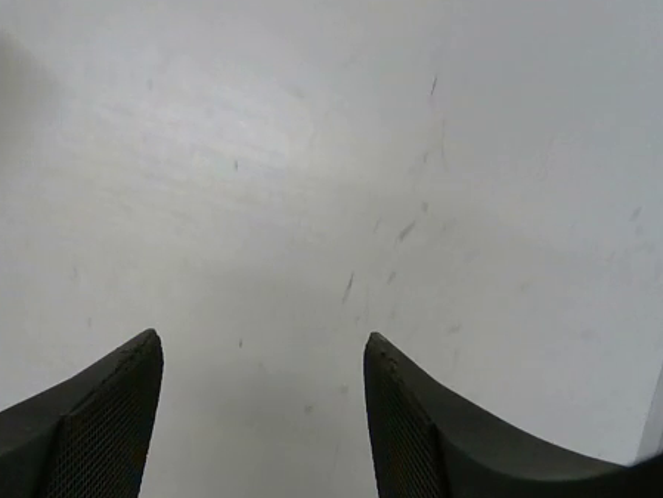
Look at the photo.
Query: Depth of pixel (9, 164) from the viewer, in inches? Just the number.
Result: 12
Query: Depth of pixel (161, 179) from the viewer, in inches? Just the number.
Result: 12
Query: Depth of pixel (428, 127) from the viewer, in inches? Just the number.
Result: 13
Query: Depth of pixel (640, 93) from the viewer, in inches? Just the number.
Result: 13
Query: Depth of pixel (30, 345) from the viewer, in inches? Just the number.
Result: 12
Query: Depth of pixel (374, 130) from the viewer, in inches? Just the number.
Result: 13
